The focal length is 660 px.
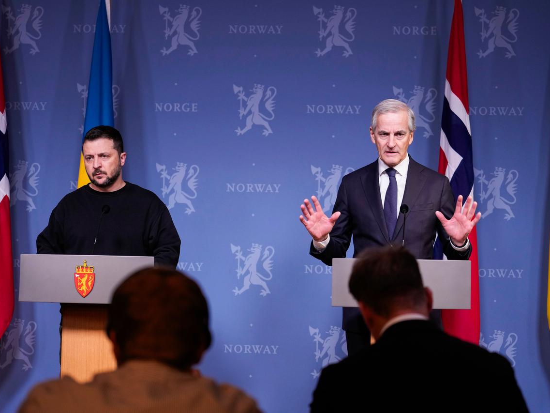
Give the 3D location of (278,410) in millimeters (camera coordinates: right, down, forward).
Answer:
(29, 1530, 4986)

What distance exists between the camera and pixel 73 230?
147 inches

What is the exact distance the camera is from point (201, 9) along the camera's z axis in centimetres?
516

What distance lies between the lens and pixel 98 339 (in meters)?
3.29

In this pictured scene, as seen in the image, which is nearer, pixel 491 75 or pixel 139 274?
pixel 139 274

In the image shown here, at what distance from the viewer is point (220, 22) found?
515 cm

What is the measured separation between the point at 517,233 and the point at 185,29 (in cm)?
298

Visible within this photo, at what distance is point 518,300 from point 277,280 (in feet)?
5.96

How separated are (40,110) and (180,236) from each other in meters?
1.49

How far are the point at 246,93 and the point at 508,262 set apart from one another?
237 cm

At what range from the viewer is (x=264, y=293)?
5.03m

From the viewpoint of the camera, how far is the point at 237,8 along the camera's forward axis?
5.16 metres

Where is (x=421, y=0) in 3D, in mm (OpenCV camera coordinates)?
(1124, -1577, 5109)

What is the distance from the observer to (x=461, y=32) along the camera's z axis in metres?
4.90

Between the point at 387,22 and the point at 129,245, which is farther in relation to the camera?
the point at 387,22

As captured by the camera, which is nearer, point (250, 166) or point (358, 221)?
point (358, 221)

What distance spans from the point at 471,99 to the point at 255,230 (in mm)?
1934

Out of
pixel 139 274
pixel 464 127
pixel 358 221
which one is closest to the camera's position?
pixel 139 274

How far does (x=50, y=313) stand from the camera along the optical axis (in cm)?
511

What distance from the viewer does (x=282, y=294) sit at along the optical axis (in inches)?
198

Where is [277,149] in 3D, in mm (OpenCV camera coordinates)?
(18, -439, 5103)

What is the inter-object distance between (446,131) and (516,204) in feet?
2.68

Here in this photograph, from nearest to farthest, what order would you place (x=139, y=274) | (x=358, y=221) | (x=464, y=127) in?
(x=139, y=274) < (x=358, y=221) < (x=464, y=127)
